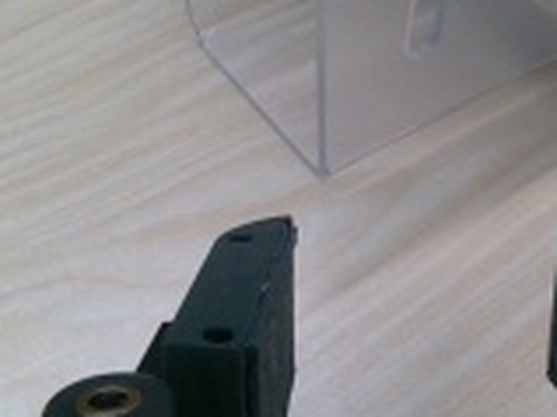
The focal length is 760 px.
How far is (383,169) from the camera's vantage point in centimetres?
19.2

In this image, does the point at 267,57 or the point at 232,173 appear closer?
the point at 232,173

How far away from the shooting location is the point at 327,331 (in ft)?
0.54

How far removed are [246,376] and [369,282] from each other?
0.312 feet

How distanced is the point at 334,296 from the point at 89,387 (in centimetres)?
9.7

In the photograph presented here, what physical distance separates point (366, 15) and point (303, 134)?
1.87 inches

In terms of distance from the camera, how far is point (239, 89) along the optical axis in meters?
0.21

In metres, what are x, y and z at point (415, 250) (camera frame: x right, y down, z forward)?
(0.032, 0.010, 0.176)

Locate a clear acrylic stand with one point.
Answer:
(369, 33)

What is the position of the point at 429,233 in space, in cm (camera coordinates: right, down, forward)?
(3.6, 0.6, 17.9)

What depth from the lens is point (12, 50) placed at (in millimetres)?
227

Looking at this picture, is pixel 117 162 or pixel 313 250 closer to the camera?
pixel 313 250

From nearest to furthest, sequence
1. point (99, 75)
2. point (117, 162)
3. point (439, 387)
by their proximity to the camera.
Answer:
point (439, 387), point (117, 162), point (99, 75)

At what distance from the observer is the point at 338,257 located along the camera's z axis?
0.578ft

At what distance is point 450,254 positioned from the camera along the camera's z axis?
175 mm

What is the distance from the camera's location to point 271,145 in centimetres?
20.0

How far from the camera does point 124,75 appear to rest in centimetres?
21.8

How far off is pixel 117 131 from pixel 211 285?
0.396 ft
